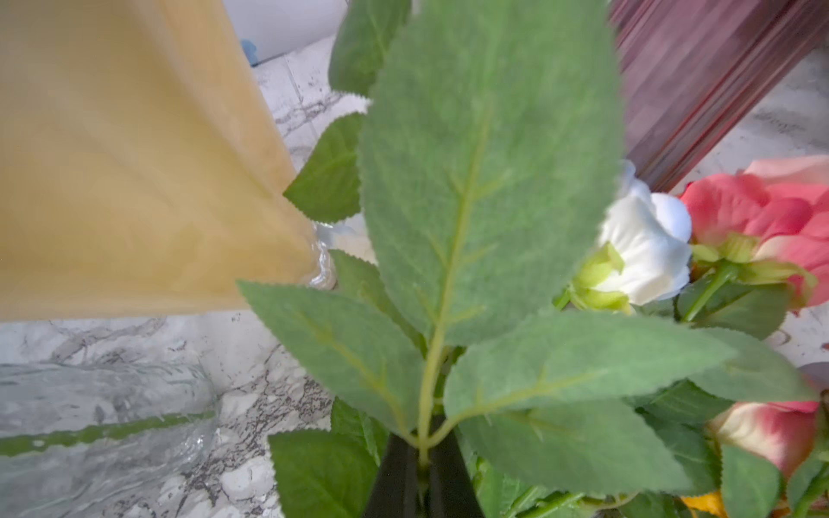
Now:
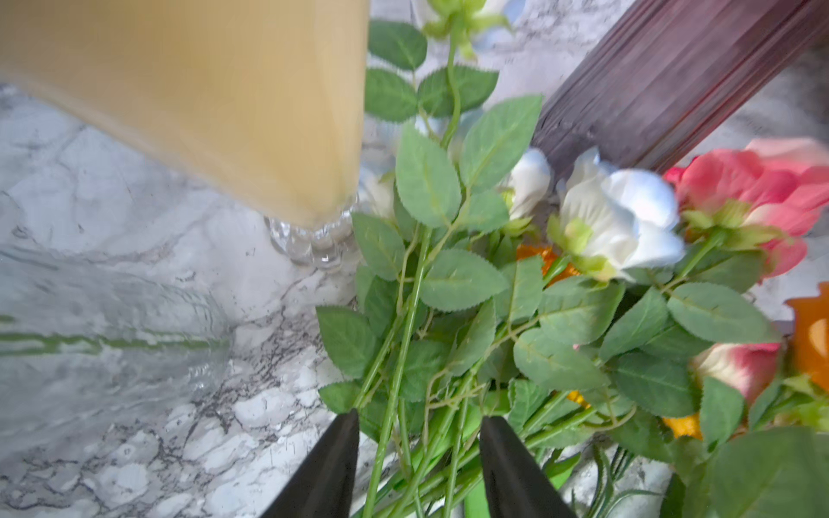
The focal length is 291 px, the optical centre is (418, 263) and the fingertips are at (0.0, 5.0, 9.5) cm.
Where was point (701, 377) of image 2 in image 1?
[720, 444]
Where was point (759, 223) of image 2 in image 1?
[773, 258]
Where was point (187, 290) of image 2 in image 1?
[172, 364]
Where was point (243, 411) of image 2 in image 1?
[229, 482]
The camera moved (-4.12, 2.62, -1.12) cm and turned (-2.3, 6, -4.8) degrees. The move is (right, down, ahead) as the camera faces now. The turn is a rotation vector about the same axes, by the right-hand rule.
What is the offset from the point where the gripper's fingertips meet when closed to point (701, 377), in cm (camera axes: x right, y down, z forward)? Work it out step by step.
In image 1: (720, 444)
Lens distortion: small
With the camera's turn undone = (720, 444) rotated by (2.3, -6, 4.8) degrees = (644, 433)
Shift in x = 644 - 701 = -57 px
Pixels from centre = 644 - 418 = 226 px
Depth = (focal length · move right - pixels from centre · move ahead) / shift = (291 · (-4.12) - 226 · (-1.12)) / (-57) = (-1198.92 - (-253.12)) / (-57) = -945.8 / (-57) = 16.6 cm
Right of the camera ≈ 16.2 cm
Down from the camera ≈ 6.1 cm
Offset = (right, down, depth) - fingertips = (16.2, 6.1, 16.6) - (0.0, 5.0, 9.5) = (16.2, 1.1, 7.1) cm
Would the fingertips close on that exact spot? no
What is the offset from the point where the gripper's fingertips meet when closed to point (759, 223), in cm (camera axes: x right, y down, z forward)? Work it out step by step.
In image 1: (773, 258)
Lens distortion: small
With the camera's turn undone = (773, 258) rotated by (2.3, -6, 4.8) degrees = (705, 273)
Shift in x = 705 - 759 = -54 px
Pixels from centre = 705 - 418 = 287 px
Depth = (focal length · move right - pixels from centre · move ahead) / shift = (291 · (-4.12) - 287 · (-1.12)) / (-54) = (-1198.92 - (-321.44)) / (-54) = -877.48 / (-54) = 16.2 cm
Right of the camera = (x - centre x) · depth / focal length = (759 - 418) · 16.2 / 291 = 19.0 cm
Down from the camera = (y - centre y) · depth / focal length = (223 - 263) · 16.2 / 291 = -2.2 cm
Offset = (right, down, depth) - fingertips = (19.0, -2.2, 16.2) - (0.0, 5.0, 9.5) = (19.0, -7.2, 6.7) cm
Would the fingertips close on that exact spot? no
